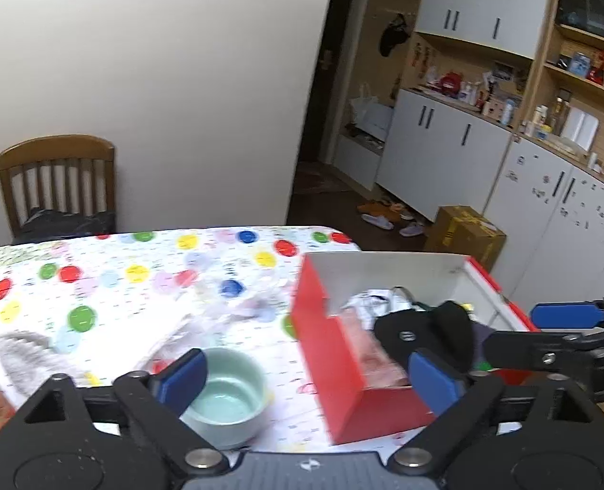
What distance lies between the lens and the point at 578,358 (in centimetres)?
11.2

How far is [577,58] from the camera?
1329mm

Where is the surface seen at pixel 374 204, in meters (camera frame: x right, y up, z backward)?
(0.549, 0.309, -2.663)

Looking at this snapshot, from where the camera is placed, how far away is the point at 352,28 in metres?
2.642

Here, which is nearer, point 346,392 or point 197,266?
point 346,392

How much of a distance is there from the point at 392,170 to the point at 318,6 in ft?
5.327

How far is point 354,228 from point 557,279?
1.352m

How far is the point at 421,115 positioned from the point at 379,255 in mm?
2119

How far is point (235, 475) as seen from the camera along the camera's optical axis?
52 mm

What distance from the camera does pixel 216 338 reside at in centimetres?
42.7

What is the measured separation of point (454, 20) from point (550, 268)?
1.639 m

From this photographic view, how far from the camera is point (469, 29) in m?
1.742

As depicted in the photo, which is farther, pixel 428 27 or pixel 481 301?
pixel 428 27

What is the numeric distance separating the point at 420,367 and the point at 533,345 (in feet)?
0.230

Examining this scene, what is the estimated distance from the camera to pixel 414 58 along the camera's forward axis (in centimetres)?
226.8

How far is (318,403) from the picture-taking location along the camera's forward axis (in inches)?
14.53

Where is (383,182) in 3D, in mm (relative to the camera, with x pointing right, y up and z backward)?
(626, 484, -2678)

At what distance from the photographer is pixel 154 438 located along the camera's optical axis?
6.2cm

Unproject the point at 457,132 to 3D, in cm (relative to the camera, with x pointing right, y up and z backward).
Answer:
(96.2, 71.5, -200.9)

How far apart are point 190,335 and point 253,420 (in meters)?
0.178

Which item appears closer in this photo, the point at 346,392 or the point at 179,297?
the point at 346,392

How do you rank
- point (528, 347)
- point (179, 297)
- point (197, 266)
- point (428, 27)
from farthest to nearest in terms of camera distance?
point (428, 27), point (197, 266), point (179, 297), point (528, 347)

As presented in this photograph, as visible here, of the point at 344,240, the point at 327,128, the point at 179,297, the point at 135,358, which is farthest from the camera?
the point at 327,128
